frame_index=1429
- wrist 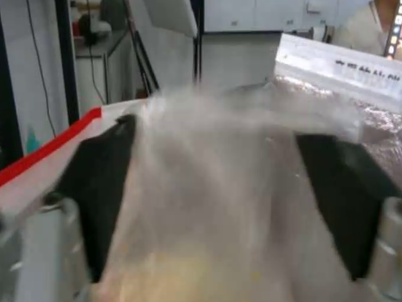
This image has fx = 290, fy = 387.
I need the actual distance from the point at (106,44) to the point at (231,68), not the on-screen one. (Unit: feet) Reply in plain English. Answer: Between the point at (106,44) and the point at (231,68), the distance is 4 ft.
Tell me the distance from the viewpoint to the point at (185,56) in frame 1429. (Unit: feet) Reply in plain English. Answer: From the lens, the point at (185,56) in frame 1429 is about 10 ft away.
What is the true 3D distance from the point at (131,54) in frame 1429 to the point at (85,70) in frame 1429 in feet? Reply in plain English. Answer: Straight-line distance, the point at (131,54) in frame 1429 to the point at (85,70) in frame 1429: 4 ft.
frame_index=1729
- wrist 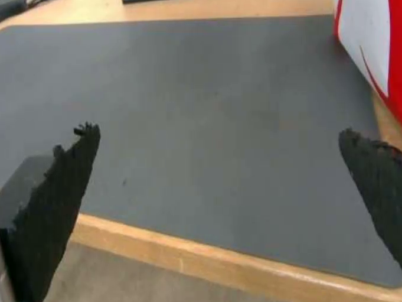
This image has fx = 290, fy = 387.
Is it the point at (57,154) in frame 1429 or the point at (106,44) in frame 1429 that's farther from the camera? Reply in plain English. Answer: Comparing the point at (57,154) in frame 1429 with the point at (106,44) in frame 1429, the object at greater depth is the point at (106,44) in frame 1429.
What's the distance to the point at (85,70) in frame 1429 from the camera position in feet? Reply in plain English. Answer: The point at (85,70) in frame 1429 appears at a camera distance of 6 ft.
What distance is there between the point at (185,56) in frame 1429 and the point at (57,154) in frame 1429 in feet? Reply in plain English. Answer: The straight-line distance between the point at (185,56) in frame 1429 and the point at (57,154) in frame 1429 is 9 ft.
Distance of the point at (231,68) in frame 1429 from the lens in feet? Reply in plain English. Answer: The camera is separated from the point at (231,68) in frame 1429 by 9 ft.
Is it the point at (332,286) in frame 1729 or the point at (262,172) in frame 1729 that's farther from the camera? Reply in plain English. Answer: Between the point at (332,286) in frame 1729 and the point at (262,172) in frame 1729, the greater distance from the camera belongs to the point at (262,172) in frame 1729.
